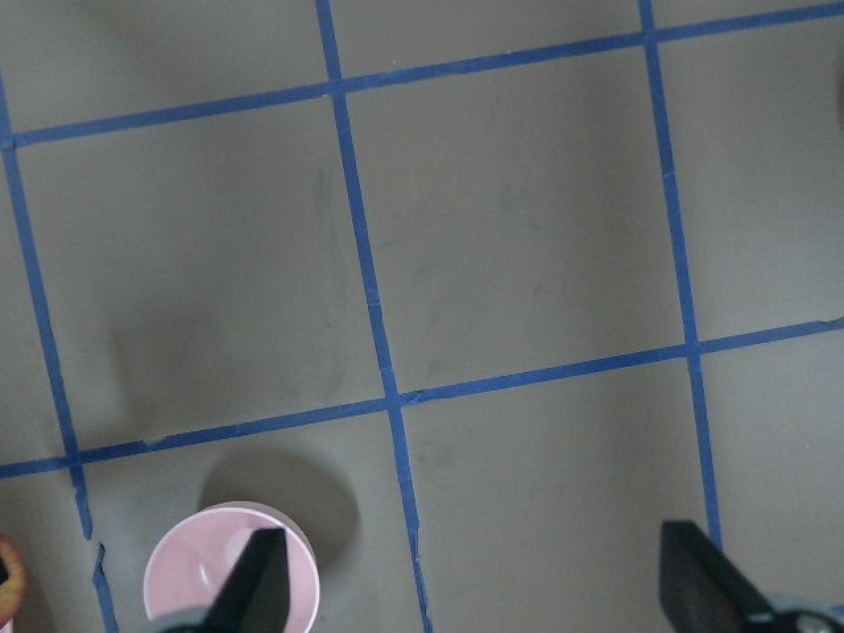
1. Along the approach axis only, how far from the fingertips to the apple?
21.0 cm
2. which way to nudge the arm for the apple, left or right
Left
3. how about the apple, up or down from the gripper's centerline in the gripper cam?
Down
